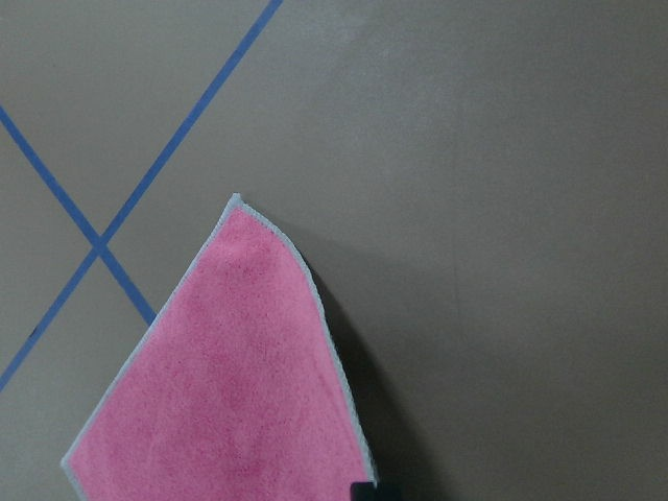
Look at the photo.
What's the distance to the towel at (219, 398) from the camera position? approximately 12.0 inches
I need the actual distance from the spot at pixel (642, 200) to the towel at (219, 398), not the on-screen one. approximately 10.3 inches
Depth reading at the spot at pixel (224, 29)? approximately 14.5 inches
Camera-to-spot at pixel (583, 468) range? approximately 8.8 inches
So how far away from us is the spot at pixel (375, 32) in this picture? approximately 12.3 inches
Find the difference in distance from the camera, the spot at pixel (12, 154) versus the spot at pixel (642, 200). approximately 8.9 inches
distance camera the spot at pixel (595, 49) approximately 10.0 inches
